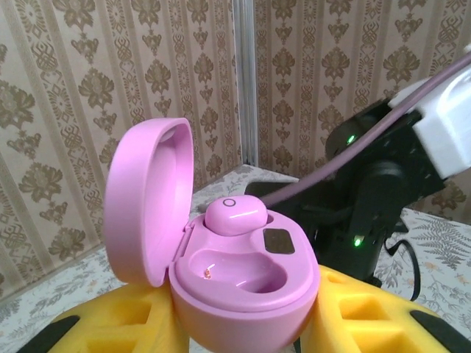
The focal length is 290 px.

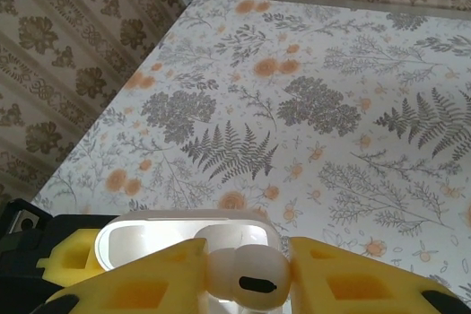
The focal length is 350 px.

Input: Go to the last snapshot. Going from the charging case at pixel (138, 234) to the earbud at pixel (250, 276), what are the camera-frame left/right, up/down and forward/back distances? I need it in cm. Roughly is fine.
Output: 4 centimetres right, 0 centimetres down, 3 centimetres back
